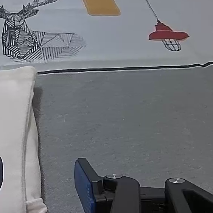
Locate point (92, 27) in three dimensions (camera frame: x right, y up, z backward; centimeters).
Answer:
(-2.0, 12.5, -44.1)

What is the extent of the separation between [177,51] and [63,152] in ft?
0.842

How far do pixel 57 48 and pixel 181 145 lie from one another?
0.217m

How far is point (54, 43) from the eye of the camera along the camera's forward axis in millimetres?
404

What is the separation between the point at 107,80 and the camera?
1.242 feet

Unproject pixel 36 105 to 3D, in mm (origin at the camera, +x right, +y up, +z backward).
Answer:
(-83, 1, -332)

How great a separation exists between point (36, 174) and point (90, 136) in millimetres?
78

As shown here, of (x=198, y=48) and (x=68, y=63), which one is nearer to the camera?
(x=68, y=63)

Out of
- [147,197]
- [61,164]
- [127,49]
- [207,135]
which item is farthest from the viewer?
[127,49]

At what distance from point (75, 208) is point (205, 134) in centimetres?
19.2

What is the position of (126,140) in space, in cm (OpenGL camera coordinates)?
(2.4, -3.9, -32.8)

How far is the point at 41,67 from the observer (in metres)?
0.369

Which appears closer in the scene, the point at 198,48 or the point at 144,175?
the point at 144,175

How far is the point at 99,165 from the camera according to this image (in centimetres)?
30.1

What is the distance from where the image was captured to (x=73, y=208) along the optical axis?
26.6 cm

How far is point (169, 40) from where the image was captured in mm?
460

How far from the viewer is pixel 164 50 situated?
44.2cm

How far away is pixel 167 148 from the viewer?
1.090 ft

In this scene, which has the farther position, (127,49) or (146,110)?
(127,49)

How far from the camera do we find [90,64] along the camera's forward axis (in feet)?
1.285

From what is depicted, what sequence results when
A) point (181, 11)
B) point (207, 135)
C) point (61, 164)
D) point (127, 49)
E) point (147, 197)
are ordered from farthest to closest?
point (181, 11), point (127, 49), point (207, 135), point (61, 164), point (147, 197)

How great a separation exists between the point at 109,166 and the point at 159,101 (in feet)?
0.396

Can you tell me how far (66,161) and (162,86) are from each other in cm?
17.6
